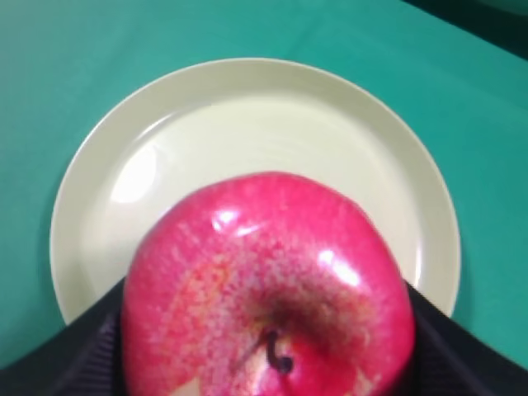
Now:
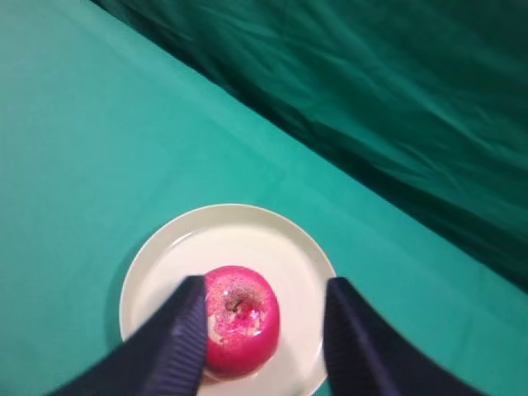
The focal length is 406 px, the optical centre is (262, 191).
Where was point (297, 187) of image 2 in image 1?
[345, 34]
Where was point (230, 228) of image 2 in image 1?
[240, 102]
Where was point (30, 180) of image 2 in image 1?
out of view
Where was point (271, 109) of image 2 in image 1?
out of view
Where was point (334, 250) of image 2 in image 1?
[418, 125]
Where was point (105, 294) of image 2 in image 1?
[37, 220]
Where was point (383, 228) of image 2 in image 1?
[495, 84]
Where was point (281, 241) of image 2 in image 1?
[328, 116]
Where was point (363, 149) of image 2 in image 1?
out of view
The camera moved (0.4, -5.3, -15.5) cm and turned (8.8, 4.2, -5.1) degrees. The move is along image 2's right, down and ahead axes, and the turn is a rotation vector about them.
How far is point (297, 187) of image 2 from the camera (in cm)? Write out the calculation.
Same point in image 1: (345, 34)
Lens distortion: small
With the camera's turn undone = (345, 34) rotated by (-8.8, -4.2, 5.1) degrees = (322, 110)
Shift in y = 110 − 187 = -77 px
Pixels from centre = 110 − 191 = -81 px
Depth = (focal length × move down − pixels from centre × move ahead) ÷ shift = (406 × (-5.3) − (-81) × (-15.5)) ÷ (-77) = (-2151.8 − 1255.5) ÷ (-77) = -3407.3 ÷ (-77) = 44.3 cm
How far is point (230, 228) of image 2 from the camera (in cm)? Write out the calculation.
Same point in image 1: (240, 102)
Lens distortion: small
With the camera's turn undone = (240, 102) rotated by (-8.8, -4.2, 5.1) degrees = (216, 162)
Shift in y = 162 − 228 = -66 px
Pixels from centre = 162 − 191 = -29 px
Depth = (focal length × move down − pixels from centre × move ahead) ÷ shift = (406 × (-5.3) − (-29) × (-15.5)) ÷ (-66) = (-2151.8 − 449.5) ÷ (-66) = -2601.3 ÷ (-66) = 39.4 cm
